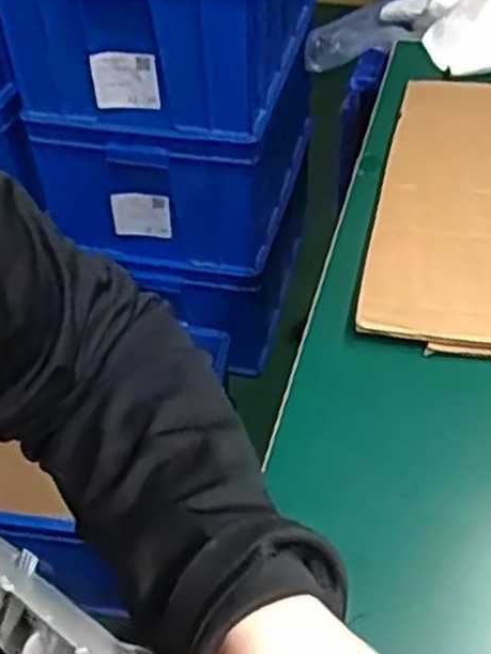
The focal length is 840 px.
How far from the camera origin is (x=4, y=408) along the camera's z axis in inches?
13.45

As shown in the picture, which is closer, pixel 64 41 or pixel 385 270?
pixel 385 270

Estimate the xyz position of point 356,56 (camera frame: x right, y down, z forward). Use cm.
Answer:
(13.2, -32.3, 102.5)

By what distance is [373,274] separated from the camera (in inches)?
26.50

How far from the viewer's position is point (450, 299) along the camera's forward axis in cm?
66.1

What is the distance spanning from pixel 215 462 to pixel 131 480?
38mm

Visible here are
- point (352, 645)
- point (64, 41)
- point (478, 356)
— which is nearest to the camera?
point (352, 645)

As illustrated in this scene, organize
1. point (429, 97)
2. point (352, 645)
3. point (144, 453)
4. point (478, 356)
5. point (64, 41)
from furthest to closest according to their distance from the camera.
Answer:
point (64, 41), point (429, 97), point (478, 356), point (144, 453), point (352, 645)

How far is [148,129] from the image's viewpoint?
1340mm

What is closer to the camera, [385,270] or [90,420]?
[90,420]

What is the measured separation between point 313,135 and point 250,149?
1.685ft

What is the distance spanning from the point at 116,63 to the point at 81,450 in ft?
3.390

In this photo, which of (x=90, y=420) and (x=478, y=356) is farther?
(x=478, y=356)

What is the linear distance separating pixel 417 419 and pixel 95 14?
2.885 ft

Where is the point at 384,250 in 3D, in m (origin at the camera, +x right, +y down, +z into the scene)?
(0.115, -0.063, 0.704)

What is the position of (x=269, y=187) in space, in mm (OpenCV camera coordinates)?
(43, -261, 1593)

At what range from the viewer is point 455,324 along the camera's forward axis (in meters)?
0.641

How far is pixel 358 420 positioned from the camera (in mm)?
620

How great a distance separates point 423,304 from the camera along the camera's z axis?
658 millimetres

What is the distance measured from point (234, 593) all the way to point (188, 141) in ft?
3.766

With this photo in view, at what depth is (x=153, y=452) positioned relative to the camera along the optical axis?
13.20 inches

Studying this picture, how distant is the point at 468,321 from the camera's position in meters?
0.643

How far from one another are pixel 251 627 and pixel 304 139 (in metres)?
1.627
